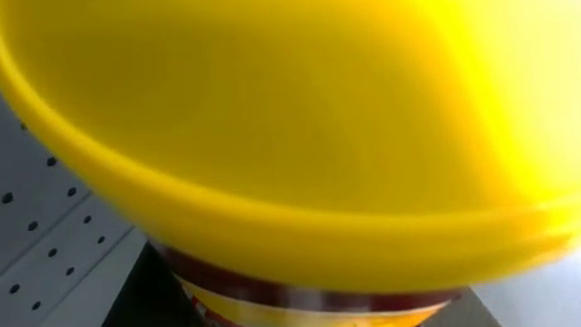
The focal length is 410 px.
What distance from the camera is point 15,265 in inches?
7.65

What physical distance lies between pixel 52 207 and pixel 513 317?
258 mm

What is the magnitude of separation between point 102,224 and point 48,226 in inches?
1.47

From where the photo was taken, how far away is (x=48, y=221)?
0.204m

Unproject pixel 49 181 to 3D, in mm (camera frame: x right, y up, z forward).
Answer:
(-124, -9, 198)

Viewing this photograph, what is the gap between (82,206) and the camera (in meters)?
0.220

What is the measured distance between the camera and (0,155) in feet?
0.558

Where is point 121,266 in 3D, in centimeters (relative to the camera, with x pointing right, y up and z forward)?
(-10.8, -6.6, 24.6)

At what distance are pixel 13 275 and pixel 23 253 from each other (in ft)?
0.040

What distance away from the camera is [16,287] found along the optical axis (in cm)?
20.0

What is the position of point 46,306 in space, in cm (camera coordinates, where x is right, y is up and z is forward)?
(-14.3, -8.4, 21.9)

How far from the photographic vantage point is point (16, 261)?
0.194 meters

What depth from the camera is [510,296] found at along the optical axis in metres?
0.234

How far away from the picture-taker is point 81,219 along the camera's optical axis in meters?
0.223

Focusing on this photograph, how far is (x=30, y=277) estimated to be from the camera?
20.5 cm
